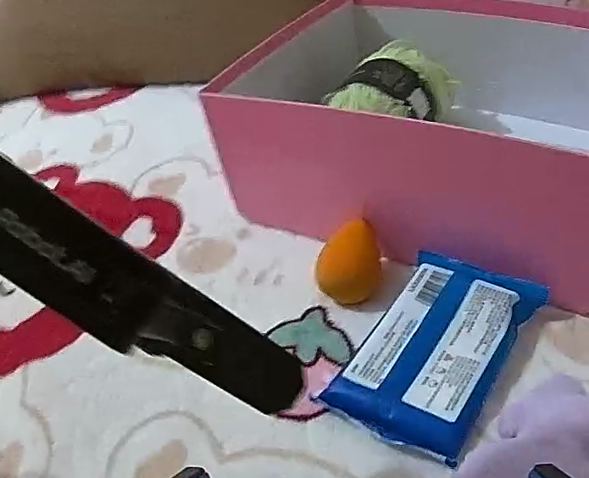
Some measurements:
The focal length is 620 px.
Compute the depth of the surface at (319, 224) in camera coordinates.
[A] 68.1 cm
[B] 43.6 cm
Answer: [B] 43.6 cm
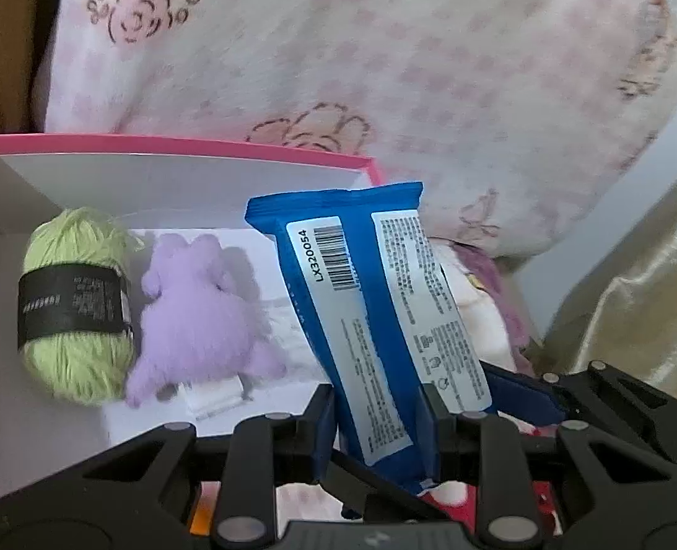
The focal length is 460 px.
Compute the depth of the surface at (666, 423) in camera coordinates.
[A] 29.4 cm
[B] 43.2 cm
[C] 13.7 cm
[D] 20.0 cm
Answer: [C] 13.7 cm
